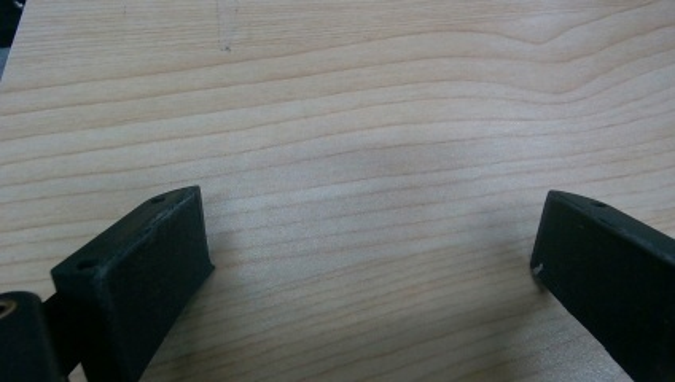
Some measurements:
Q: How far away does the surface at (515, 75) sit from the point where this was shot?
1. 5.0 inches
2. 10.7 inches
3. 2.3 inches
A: 1. 5.0 inches
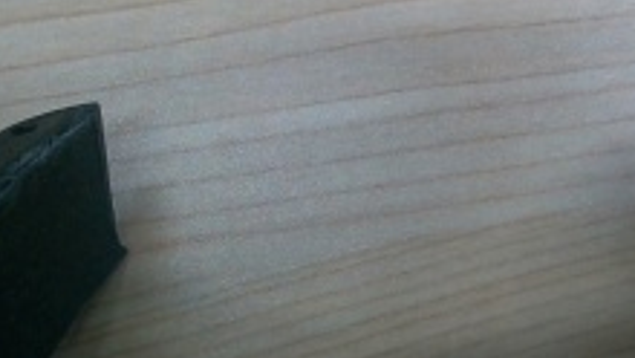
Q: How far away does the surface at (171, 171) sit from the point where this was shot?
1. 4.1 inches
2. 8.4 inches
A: 1. 4.1 inches
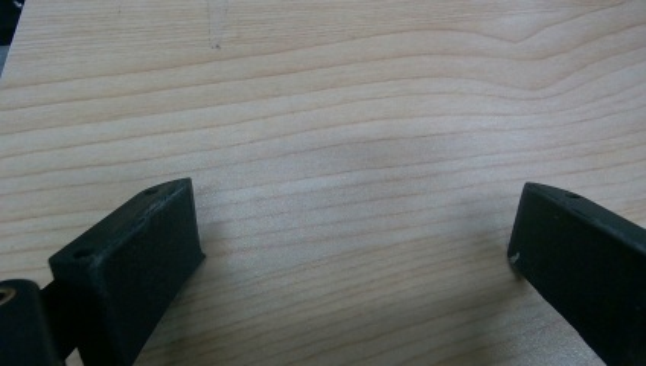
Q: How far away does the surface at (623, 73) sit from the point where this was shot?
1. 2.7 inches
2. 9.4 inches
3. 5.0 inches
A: 3. 5.0 inches
